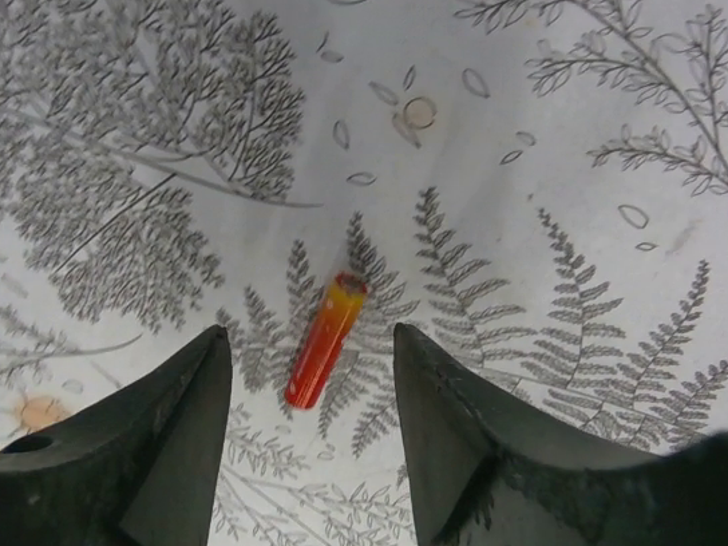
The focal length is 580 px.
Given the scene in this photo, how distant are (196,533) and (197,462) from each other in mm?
13

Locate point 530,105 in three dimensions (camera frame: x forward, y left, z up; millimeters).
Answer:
(137, -38, 39)

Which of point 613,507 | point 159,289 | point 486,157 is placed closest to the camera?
point 613,507

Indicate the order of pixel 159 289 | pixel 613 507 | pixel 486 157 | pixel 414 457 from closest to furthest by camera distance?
pixel 613 507 < pixel 414 457 < pixel 486 157 < pixel 159 289

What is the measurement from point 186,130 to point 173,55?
0.060ft

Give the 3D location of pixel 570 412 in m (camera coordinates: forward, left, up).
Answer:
(0.176, -0.060, -0.041)

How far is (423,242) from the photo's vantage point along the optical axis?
0.15 meters

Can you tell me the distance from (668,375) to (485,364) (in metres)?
0.05

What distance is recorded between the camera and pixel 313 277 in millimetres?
161

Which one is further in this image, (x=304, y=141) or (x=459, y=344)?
(x=459, y=344)

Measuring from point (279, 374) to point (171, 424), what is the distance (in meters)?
0.09

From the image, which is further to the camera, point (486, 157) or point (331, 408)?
point (331, 408)

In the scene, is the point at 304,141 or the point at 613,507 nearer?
the point at 613,507

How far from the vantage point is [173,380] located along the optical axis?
10.1cm

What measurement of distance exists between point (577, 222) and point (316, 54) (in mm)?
76

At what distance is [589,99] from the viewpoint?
136mm

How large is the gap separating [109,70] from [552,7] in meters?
0.10

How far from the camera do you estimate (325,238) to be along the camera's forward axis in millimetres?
155

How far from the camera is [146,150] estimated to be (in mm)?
147

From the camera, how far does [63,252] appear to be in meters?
0.16

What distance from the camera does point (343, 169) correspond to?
146 millimetres

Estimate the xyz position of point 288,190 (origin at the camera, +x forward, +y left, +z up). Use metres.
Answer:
(0.150, 0.020, 0.021)

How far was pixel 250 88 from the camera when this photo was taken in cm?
13.8
